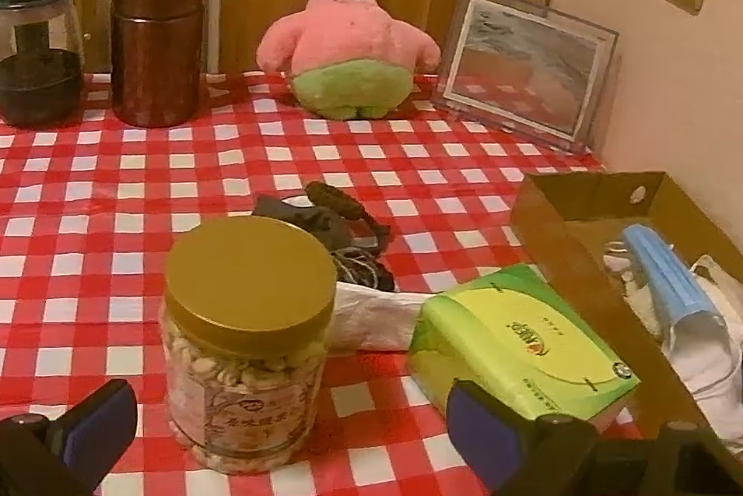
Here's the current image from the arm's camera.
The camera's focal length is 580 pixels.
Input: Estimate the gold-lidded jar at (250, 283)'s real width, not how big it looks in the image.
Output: 0.088 m
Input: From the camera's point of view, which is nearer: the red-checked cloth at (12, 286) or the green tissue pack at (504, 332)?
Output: The green tissue pack
